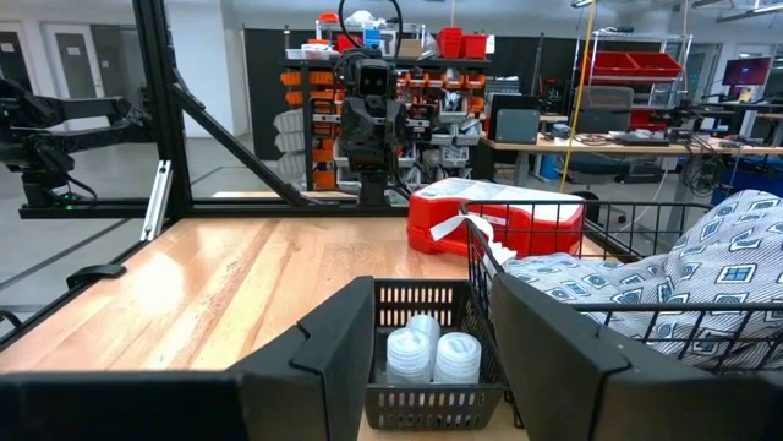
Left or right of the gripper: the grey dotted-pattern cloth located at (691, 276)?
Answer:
right
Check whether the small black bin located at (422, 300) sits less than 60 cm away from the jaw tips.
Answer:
yes
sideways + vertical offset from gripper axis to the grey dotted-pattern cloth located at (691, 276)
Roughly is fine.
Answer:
right by 22 cm, down by 9 cm
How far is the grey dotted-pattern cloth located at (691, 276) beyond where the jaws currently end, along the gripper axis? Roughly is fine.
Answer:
18 cm
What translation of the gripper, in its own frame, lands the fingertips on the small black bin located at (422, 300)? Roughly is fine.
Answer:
right by 2 cm, down by 17 cm, forward by 27 cm
